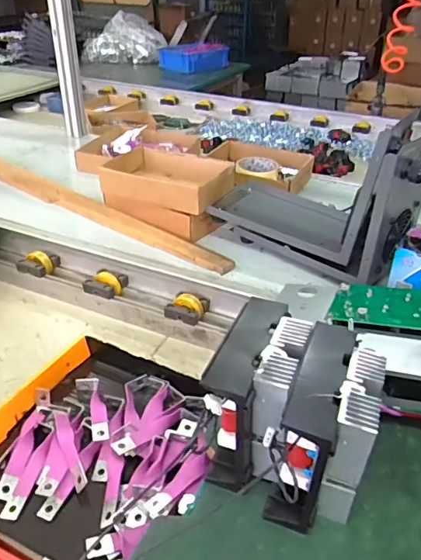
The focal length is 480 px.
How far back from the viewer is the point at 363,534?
41.3 centimetres

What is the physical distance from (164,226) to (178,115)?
100.9cm

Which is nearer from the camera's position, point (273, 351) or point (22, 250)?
point (273, 351)

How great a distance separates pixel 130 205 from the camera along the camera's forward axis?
2.839 feet

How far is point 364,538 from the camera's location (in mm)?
410

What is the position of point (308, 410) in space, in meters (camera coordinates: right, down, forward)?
(0.075, 0.100, 0.368)

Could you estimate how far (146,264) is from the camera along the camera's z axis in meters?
0.787

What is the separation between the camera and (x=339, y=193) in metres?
1.036

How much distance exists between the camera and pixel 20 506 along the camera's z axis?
509 millimetres

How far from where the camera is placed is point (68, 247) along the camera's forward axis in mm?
831

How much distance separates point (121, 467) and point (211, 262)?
0.342 meters

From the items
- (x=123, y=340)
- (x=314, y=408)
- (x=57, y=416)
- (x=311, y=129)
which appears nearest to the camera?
(x=314, y=408)

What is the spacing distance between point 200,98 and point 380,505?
1587mm

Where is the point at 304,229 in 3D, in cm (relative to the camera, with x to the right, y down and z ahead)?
(16.9, -9.1, 86.9)

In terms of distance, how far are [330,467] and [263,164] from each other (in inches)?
29.53

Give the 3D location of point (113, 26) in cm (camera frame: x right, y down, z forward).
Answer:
(-43.6, -113.7, 216.6)

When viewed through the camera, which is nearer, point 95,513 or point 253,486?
point 253,486

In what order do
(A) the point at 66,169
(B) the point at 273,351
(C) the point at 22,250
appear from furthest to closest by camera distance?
1. (A) the point at 66,169
2. (C) the point at 22,250
3. (B) the point at 273,351

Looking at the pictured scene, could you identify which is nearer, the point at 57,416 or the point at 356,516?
the point at 356,516

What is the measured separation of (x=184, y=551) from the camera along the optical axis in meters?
0.399

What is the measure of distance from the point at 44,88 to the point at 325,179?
1.255 metres

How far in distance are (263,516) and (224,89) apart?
7.050 ft

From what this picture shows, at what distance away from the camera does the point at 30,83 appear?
5.959ft
